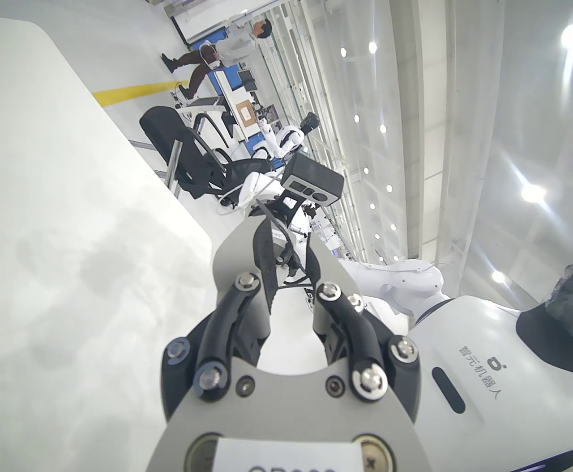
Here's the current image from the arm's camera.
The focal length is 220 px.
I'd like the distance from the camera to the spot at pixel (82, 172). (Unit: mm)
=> 324 mm
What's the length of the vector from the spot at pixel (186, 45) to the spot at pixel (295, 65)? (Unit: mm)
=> 2422 mm
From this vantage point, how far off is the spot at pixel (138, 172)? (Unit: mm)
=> 464 mm
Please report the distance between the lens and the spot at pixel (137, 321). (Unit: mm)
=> 314 mm
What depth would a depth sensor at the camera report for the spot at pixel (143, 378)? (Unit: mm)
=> 281 mm
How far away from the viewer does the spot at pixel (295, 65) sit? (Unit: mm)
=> 5000 mm
